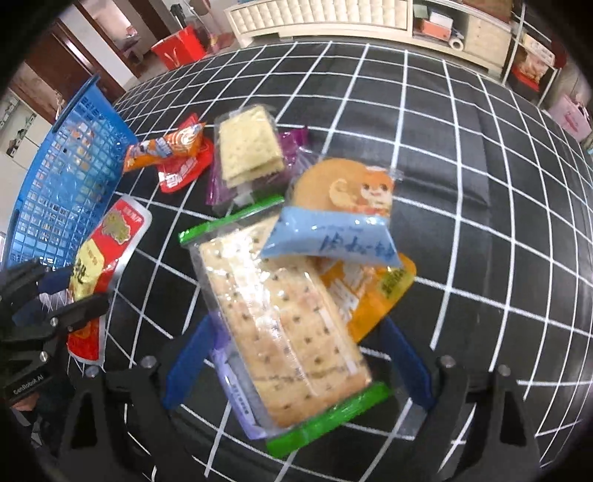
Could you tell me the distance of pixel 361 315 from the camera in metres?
0.114

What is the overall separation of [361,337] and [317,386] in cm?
3.6

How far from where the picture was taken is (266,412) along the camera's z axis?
0.096m

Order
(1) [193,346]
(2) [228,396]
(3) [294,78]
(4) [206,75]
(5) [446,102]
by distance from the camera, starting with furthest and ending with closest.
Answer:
(4) [206,75]
(3) [294,78]
(5) [446,102]
(2) [228,396]
(1) [193,346]

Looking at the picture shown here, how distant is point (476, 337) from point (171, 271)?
0.217 meters

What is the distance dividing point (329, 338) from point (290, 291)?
0.098 feet

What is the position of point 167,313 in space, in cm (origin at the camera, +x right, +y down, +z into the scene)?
(-9.9, 4.7, 14.7)

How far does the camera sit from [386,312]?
11.3cm

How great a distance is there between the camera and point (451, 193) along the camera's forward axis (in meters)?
0.127

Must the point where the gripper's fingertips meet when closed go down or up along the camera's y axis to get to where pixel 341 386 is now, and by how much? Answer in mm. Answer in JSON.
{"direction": "down", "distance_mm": 28}

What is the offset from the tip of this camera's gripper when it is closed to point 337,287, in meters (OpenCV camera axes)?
(0.020, -0.017, -0.010)

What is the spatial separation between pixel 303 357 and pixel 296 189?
8.5 cm

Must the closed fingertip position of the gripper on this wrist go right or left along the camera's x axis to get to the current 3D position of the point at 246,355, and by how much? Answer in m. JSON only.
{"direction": "left", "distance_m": 0.027}

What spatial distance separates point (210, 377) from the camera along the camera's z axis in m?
0.128

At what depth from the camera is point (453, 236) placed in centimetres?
12.0

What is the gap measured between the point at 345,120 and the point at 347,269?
0.124m

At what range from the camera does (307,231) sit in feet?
0.339

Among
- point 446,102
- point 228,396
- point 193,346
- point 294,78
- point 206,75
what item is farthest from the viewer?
point 206,75

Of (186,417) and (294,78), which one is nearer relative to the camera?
(186,417)

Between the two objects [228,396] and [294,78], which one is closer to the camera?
[228,396]

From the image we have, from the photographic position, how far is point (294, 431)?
0.086 meters

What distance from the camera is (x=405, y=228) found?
12.8 centimetres

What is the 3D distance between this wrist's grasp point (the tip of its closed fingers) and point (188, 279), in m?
0.085

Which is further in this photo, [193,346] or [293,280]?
[293,280]

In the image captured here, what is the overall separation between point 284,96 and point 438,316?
0.226m

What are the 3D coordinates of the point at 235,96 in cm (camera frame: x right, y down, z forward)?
(-7.0, -17.2, 20.4)

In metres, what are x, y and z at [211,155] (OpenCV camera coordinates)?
(-0.074, -0.082, 0.173)
